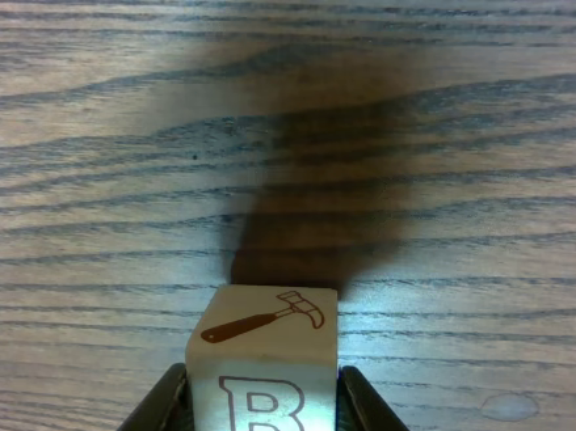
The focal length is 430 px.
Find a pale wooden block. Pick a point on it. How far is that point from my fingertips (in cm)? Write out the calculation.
Where the fingertips would meet: pixel (263, 390), depth ≈ 9.5 cm
Pale wooden block: pixel (263, 341), depth ≈ 8.7 cm
Ahead = object depth - fingertip depth = 8.7 - 9.5 = -0.8 cm
Right of the fingertips ≈ 0.0 cm
Down from the fingertips ≈ -1.3 cm
Straight-line distance = sqrt(ahead^2 + right^2 + down^2) = sqrt((-0.8)^2 + 0.0^2 + (-1.3)^2) = 1.5 cm
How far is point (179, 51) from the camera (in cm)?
9.2
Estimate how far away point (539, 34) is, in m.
0.081
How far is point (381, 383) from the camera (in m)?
0.124
